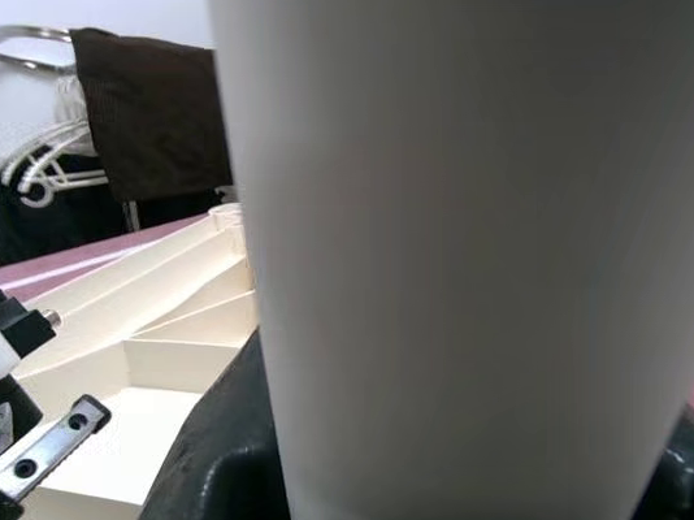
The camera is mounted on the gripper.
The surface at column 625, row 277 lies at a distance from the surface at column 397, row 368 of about 1 inch.
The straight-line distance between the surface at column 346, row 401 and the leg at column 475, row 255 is 1 inch.
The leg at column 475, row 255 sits 2 inches from the camera.
